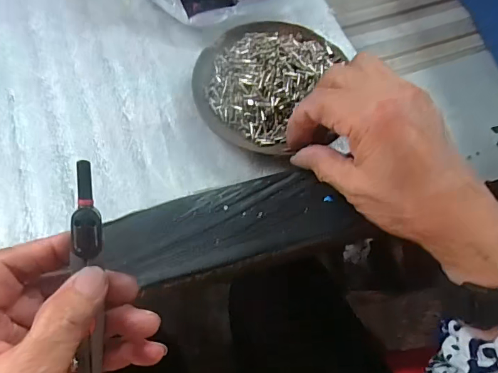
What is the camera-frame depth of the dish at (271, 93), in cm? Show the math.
Opposite edges: (298, 24), (227, 142)
Physical size across the view ~ 9.8 cm
Size in pixels = sqrt((298 - 227)**2 + (142 - 24)**2) = 138 px
Focal length ~ 420 px
Distance from the camera = focal length * physical size / size in pixels = 420 * 9.8 / 138 = 29.8 cm
